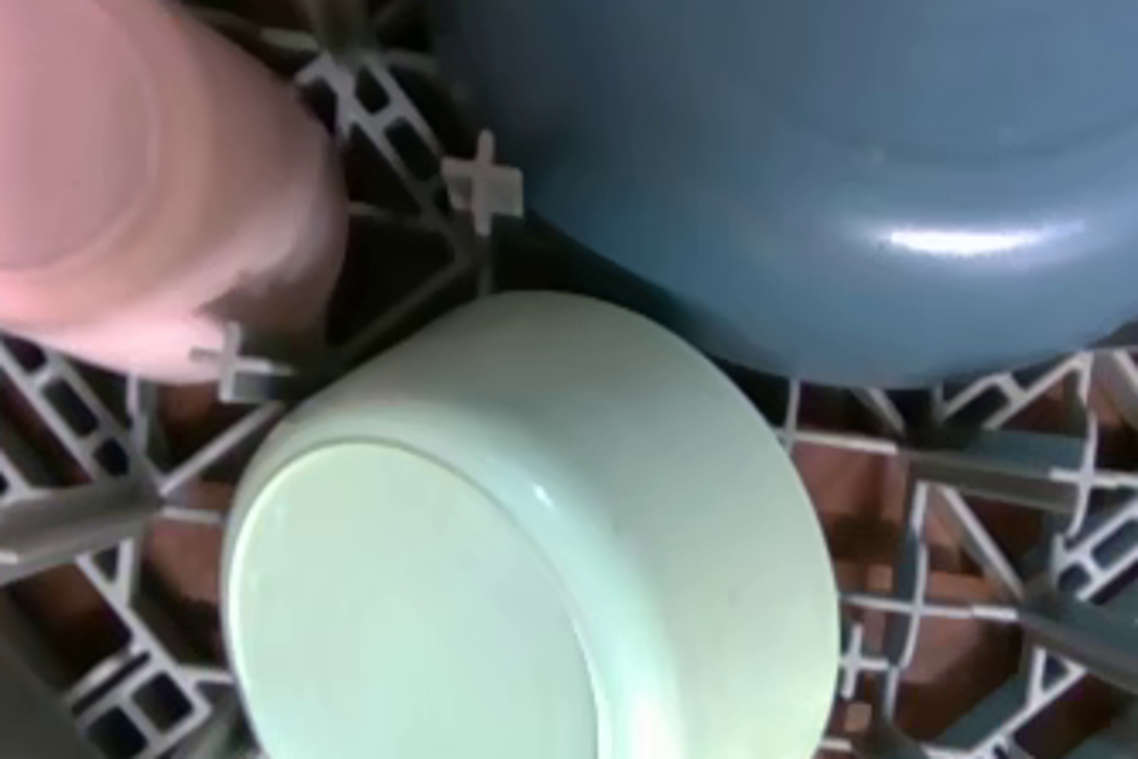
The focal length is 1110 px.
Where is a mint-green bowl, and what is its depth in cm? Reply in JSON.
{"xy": [521, 658], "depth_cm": 17.3}
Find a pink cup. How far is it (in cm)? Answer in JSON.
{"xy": [76, 141], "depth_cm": 16.3}
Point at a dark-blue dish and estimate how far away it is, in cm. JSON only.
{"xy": [962, 59], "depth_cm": 18.5}
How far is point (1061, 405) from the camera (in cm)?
28.2
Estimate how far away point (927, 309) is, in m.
0.20
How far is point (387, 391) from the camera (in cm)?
17.9
